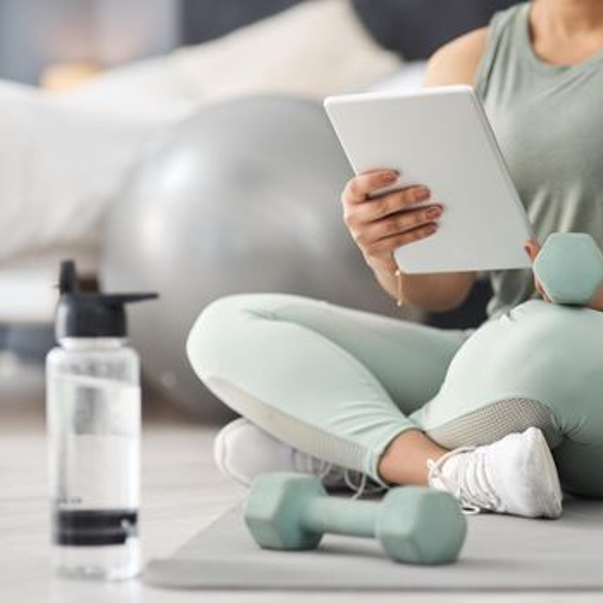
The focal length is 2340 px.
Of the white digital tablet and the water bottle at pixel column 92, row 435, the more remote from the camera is the white digital tablet.
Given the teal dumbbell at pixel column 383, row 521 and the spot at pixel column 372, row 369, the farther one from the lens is the spot at pixel column 372, row 369.
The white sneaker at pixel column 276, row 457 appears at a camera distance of 2.49 m.
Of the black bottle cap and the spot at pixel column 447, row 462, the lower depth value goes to the black bottle cap.
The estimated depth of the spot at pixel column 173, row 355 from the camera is 3.27 m.
